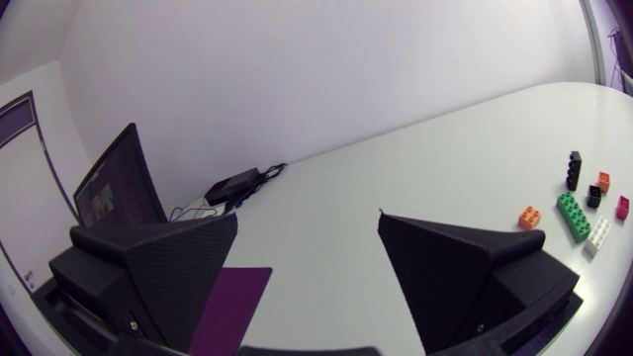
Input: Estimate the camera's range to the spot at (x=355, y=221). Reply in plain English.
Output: I'd estimate 44.4 centimetres.
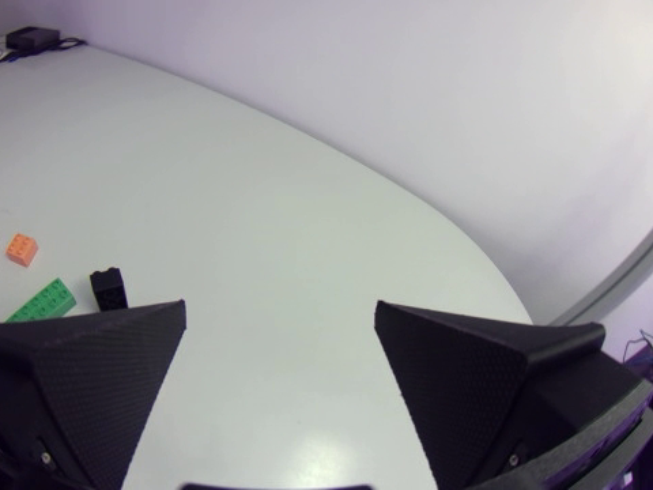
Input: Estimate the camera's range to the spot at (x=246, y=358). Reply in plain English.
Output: I'd estimate 29.7 centimetres.
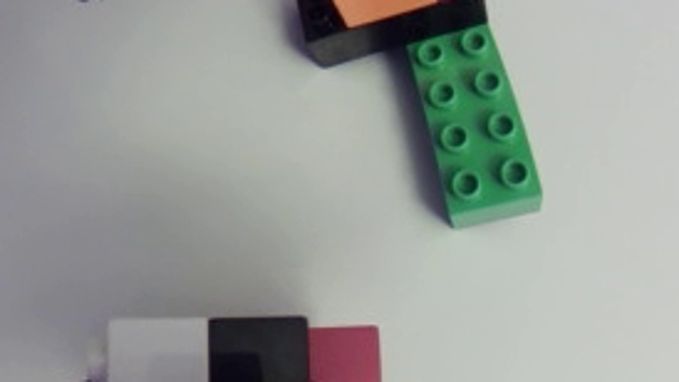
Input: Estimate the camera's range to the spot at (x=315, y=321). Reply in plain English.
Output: I'd estimate 17.0 centimetres.
